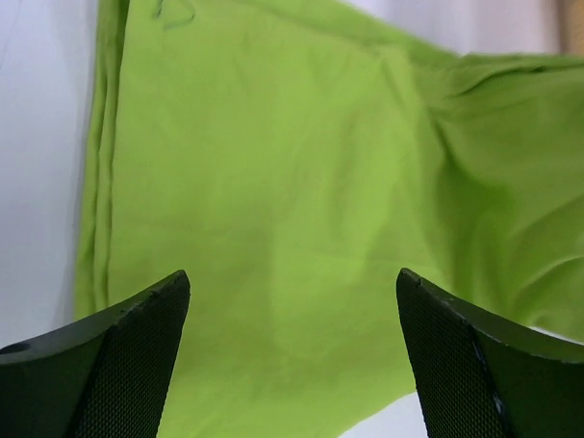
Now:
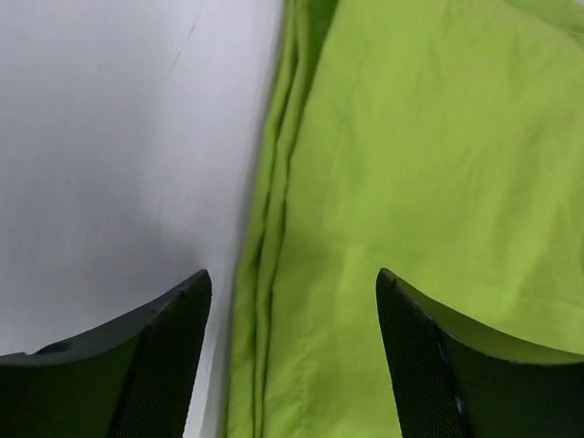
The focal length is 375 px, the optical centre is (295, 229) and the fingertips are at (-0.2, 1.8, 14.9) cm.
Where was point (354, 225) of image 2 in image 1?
[184, 214]
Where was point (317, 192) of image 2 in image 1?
[141, 188]
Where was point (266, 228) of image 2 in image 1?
[96, 223]
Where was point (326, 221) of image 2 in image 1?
[154, 213]
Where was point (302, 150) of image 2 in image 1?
[120, 155]
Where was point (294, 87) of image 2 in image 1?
[107, 106]
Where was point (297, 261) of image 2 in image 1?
[129, 248]
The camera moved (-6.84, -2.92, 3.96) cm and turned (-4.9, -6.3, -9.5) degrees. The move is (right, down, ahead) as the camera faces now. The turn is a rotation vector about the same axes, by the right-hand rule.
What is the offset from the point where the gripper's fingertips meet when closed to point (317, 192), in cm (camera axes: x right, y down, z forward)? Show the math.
Same point in image 1: (141, 188)
Lens distortion: small
Corrected for the turn = (141, 188) rotated by (4.9, 6.3, 9.5) degrees = (196, 136)
Shift in x = 196 - 317 = -121 px
Pixels from centre = 196 - 295 = -99 px
Depth = (focal length × move right - pixels from centre × move ahead) / shift = (375 × (-6.84) - (-99) × 3.96) / (-121) = (-2565 - (-392.04)) / (-121) = -2172.96 / (-121) = 18.0 cm
Right of the camera = (x - centre x) × depth / focal length = (317 - 295) × 18.0 / 375 = 1.1 cm
Down from the camera = (y - centre y) × depth / focal length = (192 - 229) × 18.0 / 375 = -1.8 cm
From the fingertips = (right, down, depth) - fingertips = (1.1, -1.8, 18.0) - (-0.2, 1.8, 14.9) = (1.3, -3.6, 3.1) cm
Between the fingers? no
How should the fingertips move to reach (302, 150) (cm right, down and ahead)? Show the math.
Same point in image 1: (120, 155)
Lens distortion: small
Corrected for the turn = (120, 155) rotated by (4.9, 6.3, 9.5) degrees = (181, 101)
Shift in x = 181 - 302 = -121 px
Pixels from centre = 181 - 295 = -114 px
Depth = (focal length × move right - pixels from centre × move ahead) / shift = (375 × (-6.84) - (-114) × 3.96) / (-121) = (-2565 - (-451.44)) / (-121) = -2113.56 / (-121) = 17.5 cm
Right of the camera = (x - centre x) × depth / focal length = (302 - 295) × 17.5 / 375 = 0.3 cm
Down from the camera = (y - centre y) × depth / focal length = (150 - 229) × 17.5 / 375 = -3.7 cm
From the fingertips = (right, down, depth) - fingertips = (0.3, -3.7, 17.5) - (-0.2, 1.8, 14.9) = (0.5, -5.5, 2.6) cm
Between the fingers? no
